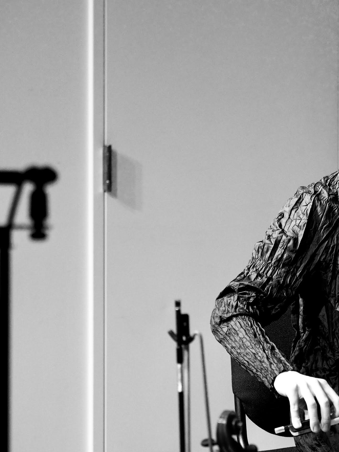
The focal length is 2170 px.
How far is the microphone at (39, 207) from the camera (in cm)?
327.1
